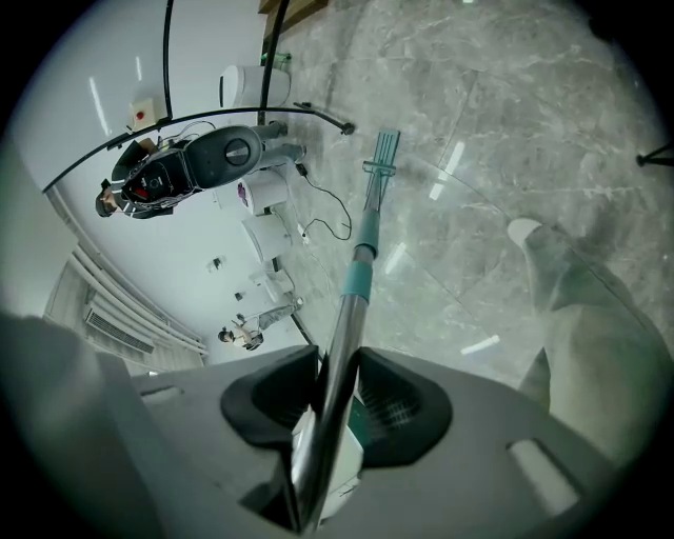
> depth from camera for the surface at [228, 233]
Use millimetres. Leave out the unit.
2062
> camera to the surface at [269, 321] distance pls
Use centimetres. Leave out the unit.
268.9
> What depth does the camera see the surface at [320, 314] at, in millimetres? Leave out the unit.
2234
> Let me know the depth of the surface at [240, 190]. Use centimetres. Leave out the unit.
134.8
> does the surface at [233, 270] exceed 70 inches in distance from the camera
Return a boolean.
True
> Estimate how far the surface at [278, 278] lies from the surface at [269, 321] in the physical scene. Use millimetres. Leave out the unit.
816
